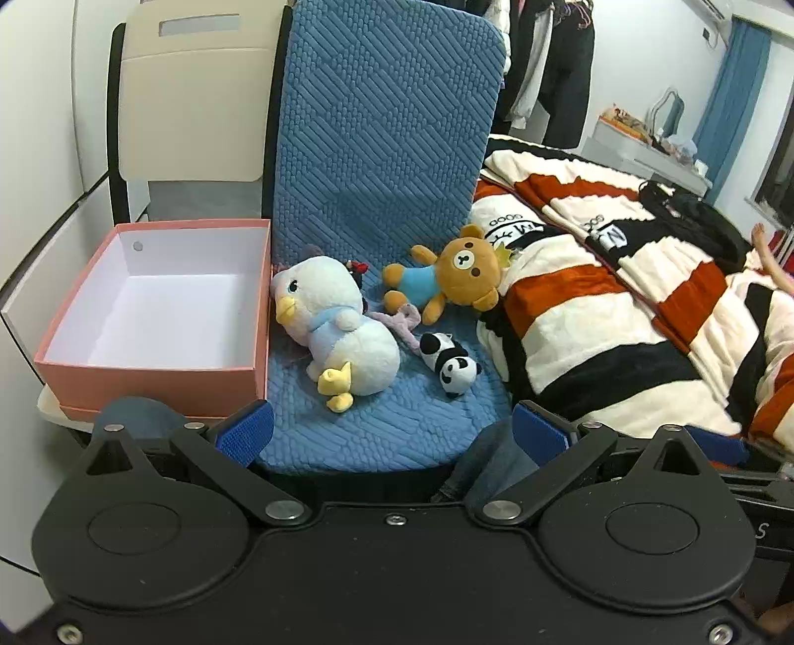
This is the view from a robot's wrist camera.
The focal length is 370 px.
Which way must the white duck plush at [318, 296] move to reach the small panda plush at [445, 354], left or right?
right
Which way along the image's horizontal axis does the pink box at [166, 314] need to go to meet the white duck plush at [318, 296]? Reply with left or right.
right
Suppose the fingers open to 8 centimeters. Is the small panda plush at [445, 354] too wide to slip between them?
no
